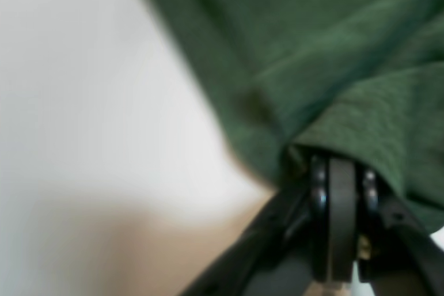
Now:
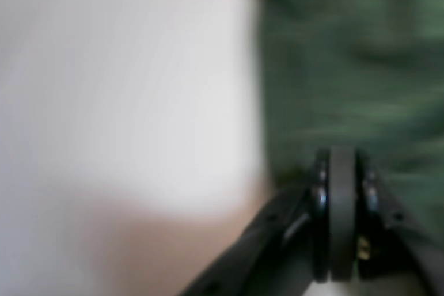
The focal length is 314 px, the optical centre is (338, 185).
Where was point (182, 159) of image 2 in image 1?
[52, 117]
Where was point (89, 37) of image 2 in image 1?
out of view
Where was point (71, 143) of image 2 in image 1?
out of view
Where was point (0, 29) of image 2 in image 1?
out of view
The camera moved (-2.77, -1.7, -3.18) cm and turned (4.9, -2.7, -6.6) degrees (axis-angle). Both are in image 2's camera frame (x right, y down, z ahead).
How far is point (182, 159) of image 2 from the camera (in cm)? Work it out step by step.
In image 1: (52, 117)
Lens distortion: too large to triangulate
Depth ~ 17.6 cm
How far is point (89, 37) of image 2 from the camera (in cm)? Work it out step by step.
In image 1: out of view, so can't triangulate
Depth ~ 21.3 cm
